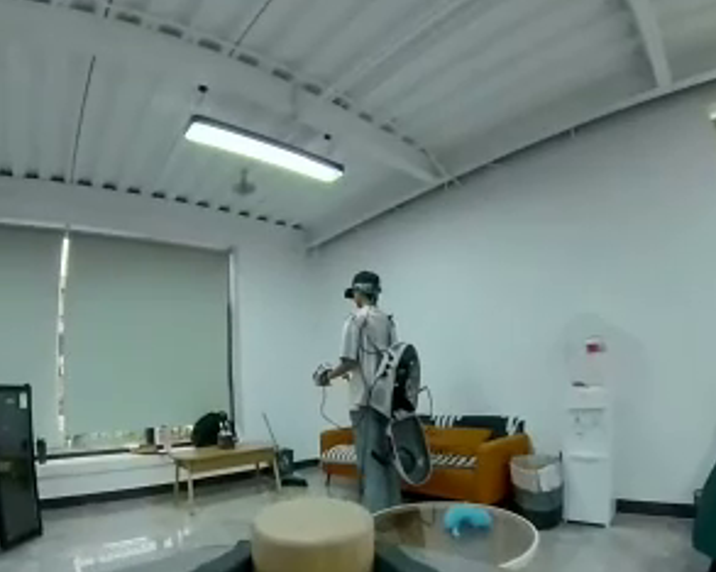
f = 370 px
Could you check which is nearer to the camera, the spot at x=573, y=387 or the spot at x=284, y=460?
the spot at x=573, y=387
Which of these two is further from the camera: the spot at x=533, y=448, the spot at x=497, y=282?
the spot at x=497, y=282
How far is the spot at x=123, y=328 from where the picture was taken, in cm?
325 centimeters
